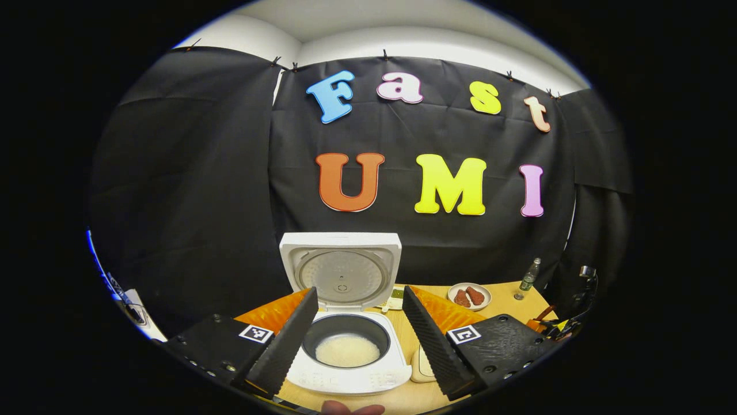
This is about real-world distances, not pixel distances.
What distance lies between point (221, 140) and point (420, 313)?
879 mm

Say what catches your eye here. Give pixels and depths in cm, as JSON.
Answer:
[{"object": "rice cooker", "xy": [345, 346], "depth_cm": 33.3}]

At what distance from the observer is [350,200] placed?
2.708 ft

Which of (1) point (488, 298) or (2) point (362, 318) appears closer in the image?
(2) point (362, 318)

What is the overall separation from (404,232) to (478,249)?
0.376m

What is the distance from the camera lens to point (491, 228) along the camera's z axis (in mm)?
719

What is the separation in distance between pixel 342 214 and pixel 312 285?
1.688 feet

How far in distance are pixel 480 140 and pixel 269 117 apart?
42.02 inches

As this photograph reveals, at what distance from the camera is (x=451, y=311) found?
0.094m

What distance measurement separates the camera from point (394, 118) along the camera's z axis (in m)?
0.756

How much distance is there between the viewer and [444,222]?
2.550ft

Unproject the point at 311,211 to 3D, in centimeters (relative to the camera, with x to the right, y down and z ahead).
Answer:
(-27.1, 0.3, 84.6)

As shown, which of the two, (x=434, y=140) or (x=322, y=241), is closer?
(x=322, y=241)

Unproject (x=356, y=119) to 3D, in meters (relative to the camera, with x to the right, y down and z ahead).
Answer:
(-0.055, -0.496, 0.777)

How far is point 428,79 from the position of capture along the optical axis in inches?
27.01

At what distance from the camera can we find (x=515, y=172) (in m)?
0.657

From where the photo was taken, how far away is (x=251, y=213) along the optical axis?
0.722 metres
